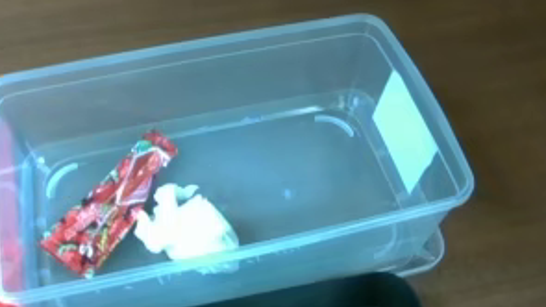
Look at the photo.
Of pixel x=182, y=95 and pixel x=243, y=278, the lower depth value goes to pixel x=243, y=278.
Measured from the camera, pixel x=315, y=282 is 429 mm away.
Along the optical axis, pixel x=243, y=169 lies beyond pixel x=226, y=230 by 70 mm.
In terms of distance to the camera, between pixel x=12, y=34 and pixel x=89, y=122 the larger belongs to pixel x=12, y=34.
